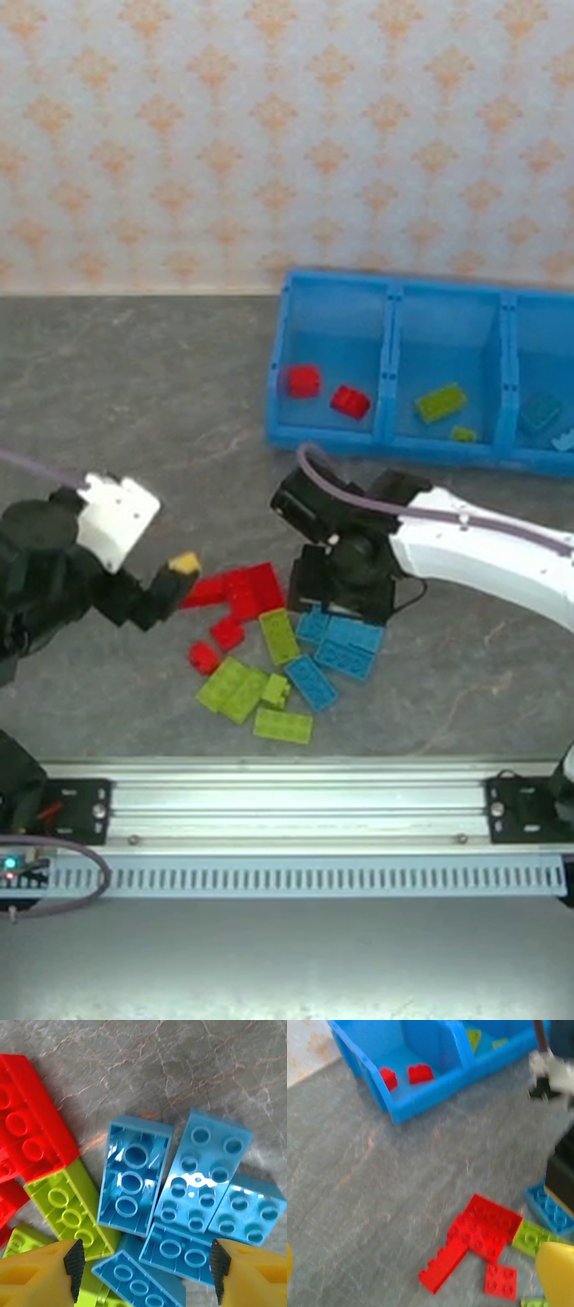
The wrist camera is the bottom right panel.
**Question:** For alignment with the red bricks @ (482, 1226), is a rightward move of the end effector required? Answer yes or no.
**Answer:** yes

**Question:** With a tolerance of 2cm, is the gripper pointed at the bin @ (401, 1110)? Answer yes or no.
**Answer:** no

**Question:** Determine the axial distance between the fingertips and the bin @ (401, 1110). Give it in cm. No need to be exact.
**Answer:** 31

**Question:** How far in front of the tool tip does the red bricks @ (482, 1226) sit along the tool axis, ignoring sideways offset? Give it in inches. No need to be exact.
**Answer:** 6

